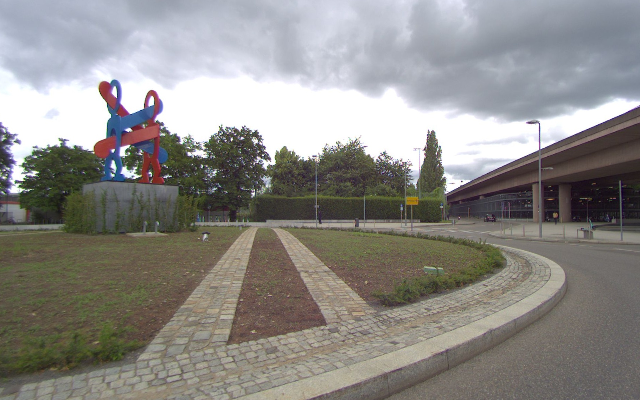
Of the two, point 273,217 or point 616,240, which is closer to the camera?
point 616,240

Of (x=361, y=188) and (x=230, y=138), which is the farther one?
(x=361, y=188)

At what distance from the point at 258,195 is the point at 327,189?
12.4 meters

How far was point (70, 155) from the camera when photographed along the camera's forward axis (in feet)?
162

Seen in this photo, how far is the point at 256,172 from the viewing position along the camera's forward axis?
5330cm

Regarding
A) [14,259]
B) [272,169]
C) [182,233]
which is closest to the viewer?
[14,259]

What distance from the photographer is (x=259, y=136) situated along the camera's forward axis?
55.4m

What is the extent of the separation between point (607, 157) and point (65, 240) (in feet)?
187

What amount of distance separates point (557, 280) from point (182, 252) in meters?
8.97

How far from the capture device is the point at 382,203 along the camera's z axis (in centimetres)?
5642

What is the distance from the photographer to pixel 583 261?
11.1 meters

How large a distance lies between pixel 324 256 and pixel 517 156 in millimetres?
68132

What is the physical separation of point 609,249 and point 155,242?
19.7 metres

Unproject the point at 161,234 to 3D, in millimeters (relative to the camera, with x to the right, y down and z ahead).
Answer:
(-6887, 1433, 15290)

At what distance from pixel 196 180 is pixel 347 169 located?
2443cm

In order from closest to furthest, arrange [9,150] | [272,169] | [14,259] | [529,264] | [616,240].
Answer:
[14,259]
[529,264]
[616,240]
[9,150]
[272,169]

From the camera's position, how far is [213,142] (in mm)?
50878

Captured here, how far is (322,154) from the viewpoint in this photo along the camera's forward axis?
67.0 meters

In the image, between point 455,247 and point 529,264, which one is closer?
point 529,264

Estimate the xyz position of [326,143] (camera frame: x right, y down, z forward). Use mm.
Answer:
(1242, -10414, 65976)

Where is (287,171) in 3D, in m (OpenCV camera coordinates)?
(-6.28, -5.32, 67.48)

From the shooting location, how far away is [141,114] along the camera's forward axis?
18.4 metres

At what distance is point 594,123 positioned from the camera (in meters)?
40.6
